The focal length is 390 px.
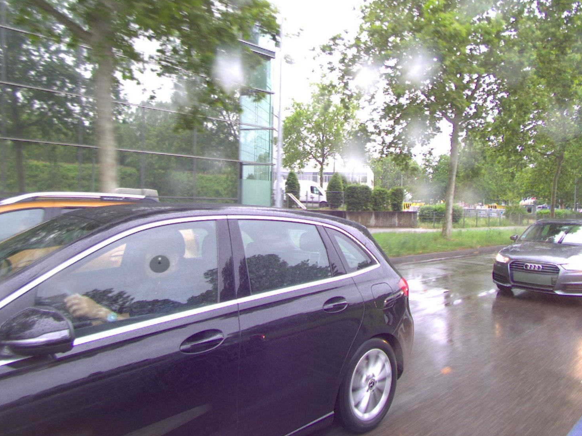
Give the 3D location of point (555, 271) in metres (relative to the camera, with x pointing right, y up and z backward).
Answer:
(4.45, -0.87, -6.61)

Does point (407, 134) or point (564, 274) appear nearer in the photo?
point (564, 274)

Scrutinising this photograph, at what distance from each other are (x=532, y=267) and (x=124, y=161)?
620 inches

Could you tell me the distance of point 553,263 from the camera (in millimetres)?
6582

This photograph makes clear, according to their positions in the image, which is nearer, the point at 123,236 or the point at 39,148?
the point at 123,236

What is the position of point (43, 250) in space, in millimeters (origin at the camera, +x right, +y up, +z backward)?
(-1666, -210, -2634)

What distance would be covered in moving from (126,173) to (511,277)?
15503 mm

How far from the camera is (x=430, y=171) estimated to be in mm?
50035

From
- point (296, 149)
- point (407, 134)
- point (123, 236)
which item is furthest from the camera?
point (296, 149)

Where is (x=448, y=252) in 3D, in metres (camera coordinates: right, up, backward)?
(5.52, -1.16, -13.76)

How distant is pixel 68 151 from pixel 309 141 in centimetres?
3190

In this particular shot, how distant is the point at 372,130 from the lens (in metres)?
17.8

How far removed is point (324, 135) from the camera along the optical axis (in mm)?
40929

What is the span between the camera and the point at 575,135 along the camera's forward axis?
2430 centimetres

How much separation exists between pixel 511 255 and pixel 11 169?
16.4m

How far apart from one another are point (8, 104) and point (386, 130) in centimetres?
1571

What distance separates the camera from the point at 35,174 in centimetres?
1507

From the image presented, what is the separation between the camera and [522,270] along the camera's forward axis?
6901mm

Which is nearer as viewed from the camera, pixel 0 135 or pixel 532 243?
pixel 532 243

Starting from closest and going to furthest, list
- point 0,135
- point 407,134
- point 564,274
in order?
1. point 564,274
2. point 0,135
3. point 407,134

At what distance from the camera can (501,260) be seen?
286 inches

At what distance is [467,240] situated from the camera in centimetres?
1755

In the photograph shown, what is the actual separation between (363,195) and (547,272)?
21.1m
